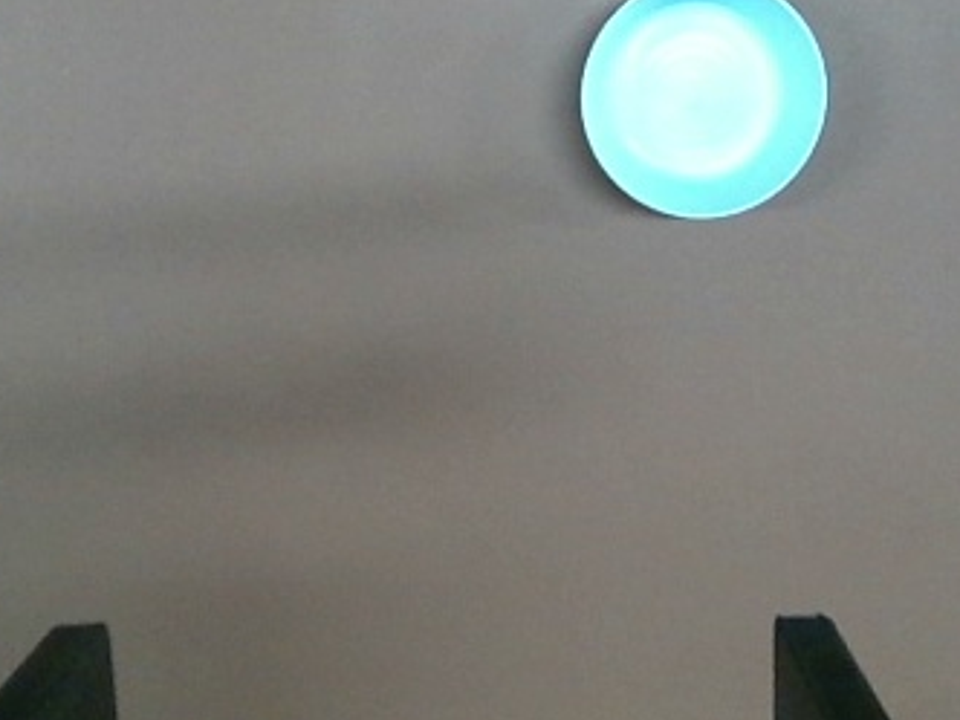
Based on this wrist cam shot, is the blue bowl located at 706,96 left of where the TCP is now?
No.
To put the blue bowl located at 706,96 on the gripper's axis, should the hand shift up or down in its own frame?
up
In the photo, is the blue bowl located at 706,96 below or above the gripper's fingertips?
Above.
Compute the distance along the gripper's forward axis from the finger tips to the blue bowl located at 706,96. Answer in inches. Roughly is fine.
17
